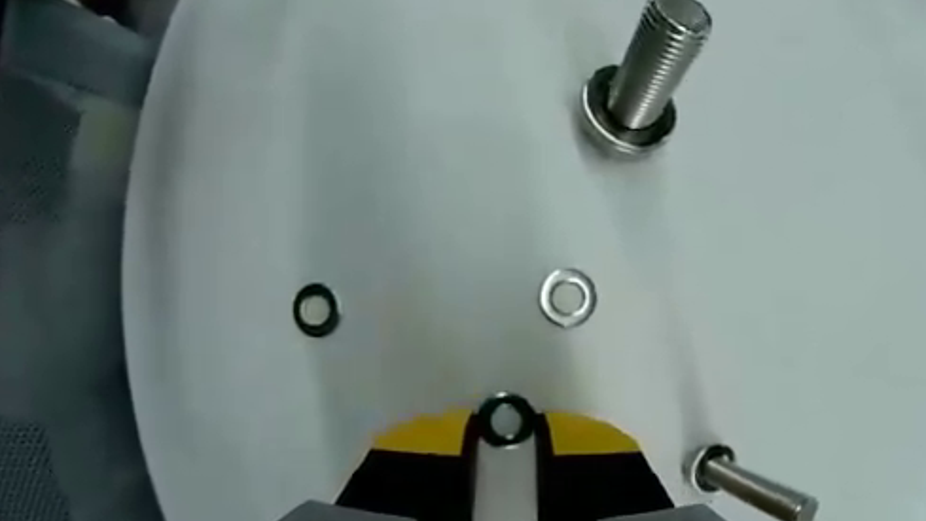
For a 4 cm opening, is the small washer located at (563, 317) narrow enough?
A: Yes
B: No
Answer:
A: Yes
